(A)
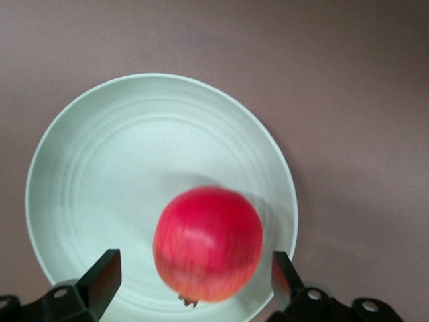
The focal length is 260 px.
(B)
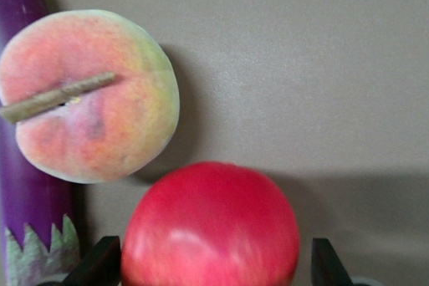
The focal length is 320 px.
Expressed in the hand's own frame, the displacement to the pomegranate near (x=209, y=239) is 0.1 in to the left, 0.9 in up and 1.7 in back.
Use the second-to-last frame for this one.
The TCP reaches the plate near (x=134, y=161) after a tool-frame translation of 2.4 in to the left, 2.1 in up and 3.0 in forward.
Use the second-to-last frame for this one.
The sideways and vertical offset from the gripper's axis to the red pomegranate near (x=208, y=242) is 0.2 in to the right and 0.4 in up.
